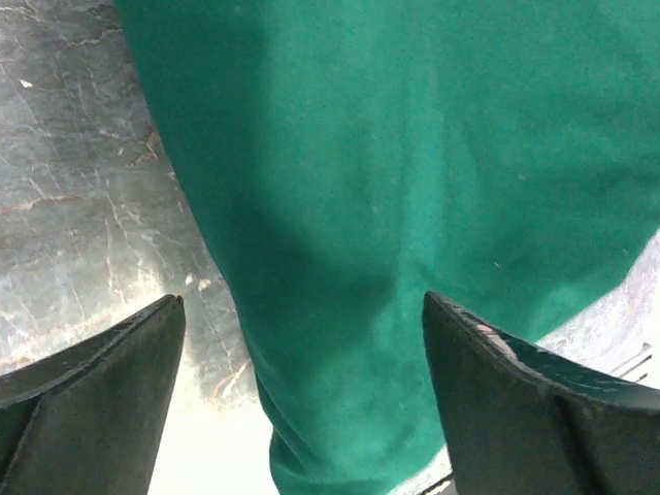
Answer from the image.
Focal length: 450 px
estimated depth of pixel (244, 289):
5.8in.
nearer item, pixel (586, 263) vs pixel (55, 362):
Pixel (55, 362).
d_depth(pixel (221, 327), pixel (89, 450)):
5.1in.
